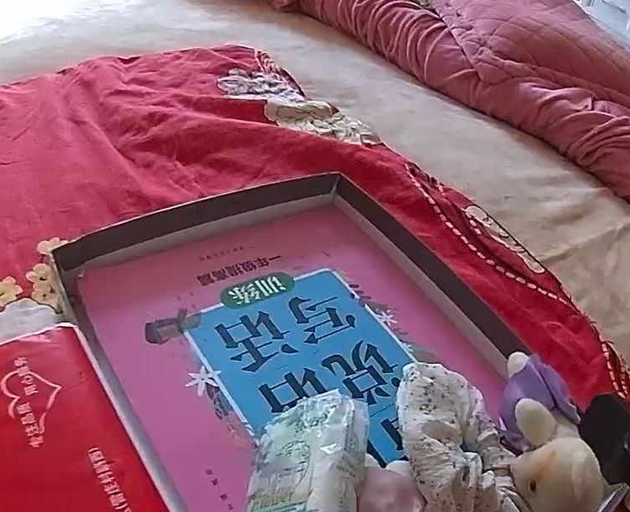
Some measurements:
Now find how far pixel column 129, row 270 is from pixel column 163, row 56. Answer in cm. Answer: A straight line from pixel column 163, row 56 to pixel column 129, row 270 would be 42.4 centimetres long.
Camera-to-pixel column 349, row 110 range? Answer in cm. Answer: In this image, the depth of pixel column 349, row 110 is roughly 60.5 centimetres.
Need depth of the crumpled pink quilt near column 520, row 46 from the camera. Answer in cm. Answer: The distance from the camera to the crumpled pink quilt near column 520, row 46 is 68.7 centimetres.
Do you have the shallow dark-rimmed tray in sight? Answer: yep
